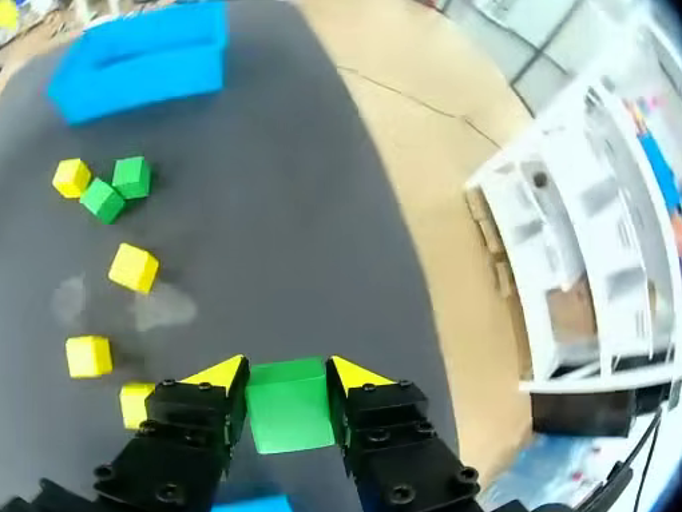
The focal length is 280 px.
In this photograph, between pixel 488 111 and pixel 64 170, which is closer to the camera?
pixel 64 170

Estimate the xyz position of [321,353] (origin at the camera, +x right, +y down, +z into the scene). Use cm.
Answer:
(-1.5, 8.1, 22.5)

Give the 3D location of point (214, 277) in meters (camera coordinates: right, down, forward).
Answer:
(-0.105, 0.018, 0.219)

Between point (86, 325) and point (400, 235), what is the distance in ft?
1.03

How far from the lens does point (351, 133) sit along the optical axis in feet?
0.99

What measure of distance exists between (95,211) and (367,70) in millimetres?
1710

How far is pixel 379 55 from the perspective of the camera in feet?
5.04

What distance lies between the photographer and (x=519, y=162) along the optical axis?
3.500ft

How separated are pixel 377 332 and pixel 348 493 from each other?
0.525 feet

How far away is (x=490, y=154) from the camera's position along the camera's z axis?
1.49 meters

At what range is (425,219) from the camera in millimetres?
1192

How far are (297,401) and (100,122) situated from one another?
0.38 meters

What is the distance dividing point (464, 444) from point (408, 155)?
1338 millimetres

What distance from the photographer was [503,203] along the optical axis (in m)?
1.20

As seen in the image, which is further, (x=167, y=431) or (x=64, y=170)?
(x=64, y=170)

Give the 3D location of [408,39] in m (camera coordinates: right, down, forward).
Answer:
(0.622, -1.727, 1.741)

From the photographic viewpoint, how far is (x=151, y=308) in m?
0.20

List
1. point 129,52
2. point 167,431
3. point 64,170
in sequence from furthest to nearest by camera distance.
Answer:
point 129,52
point 64,170
point 167,431

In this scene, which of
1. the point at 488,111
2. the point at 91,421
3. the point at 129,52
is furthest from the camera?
the point at 488,111

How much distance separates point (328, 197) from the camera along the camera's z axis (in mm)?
269

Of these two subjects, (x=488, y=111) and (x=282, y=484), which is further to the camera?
(x=488, y=111)

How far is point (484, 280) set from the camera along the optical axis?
1183 millimetres

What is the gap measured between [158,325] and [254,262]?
0.329 feet
